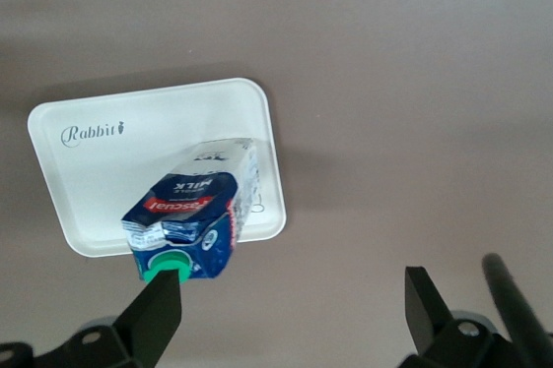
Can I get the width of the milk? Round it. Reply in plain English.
The milk measures 10 cm across.
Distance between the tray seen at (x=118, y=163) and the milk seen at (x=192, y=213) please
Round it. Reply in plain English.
The tray and the milk are 23 cm apart.
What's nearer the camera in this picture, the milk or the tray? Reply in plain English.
For the milk versus the tray, closer to the camera is the milk.
